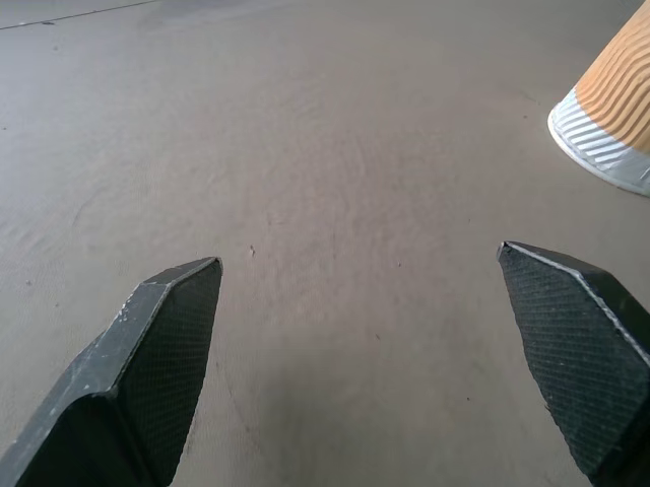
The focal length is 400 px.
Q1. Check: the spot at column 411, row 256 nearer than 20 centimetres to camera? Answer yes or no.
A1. Yes

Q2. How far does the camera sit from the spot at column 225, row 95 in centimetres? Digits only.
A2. 17.1

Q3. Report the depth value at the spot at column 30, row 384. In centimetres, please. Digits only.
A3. 8.6

